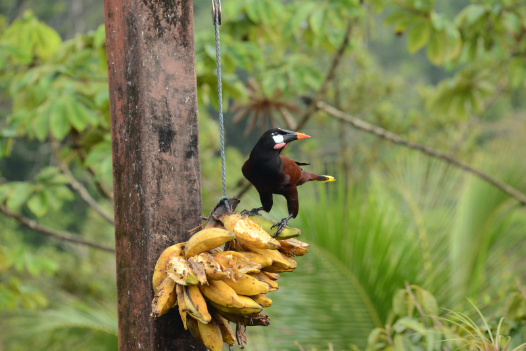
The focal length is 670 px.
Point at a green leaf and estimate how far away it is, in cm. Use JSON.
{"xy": [59, 120], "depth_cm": 249.4}
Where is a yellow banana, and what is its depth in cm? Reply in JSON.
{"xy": [250, 233], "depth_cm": 137.4}
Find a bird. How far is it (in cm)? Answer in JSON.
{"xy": [277, 173], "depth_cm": 149.6}
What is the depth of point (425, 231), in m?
2.69
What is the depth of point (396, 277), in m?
2.27
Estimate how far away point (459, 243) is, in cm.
266.5
